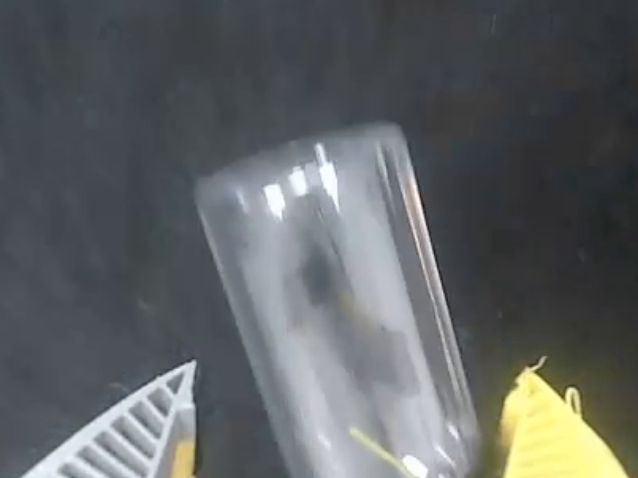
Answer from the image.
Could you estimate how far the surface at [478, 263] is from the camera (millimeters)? approx. 167 mm
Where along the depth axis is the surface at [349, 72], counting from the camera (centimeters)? approx. 15.7 cm
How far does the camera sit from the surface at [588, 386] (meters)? approx. 0.172 m
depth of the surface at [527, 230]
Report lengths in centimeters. approx. 16.5 cm
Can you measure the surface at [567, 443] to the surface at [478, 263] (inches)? approx. 2.5 in
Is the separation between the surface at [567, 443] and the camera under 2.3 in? no
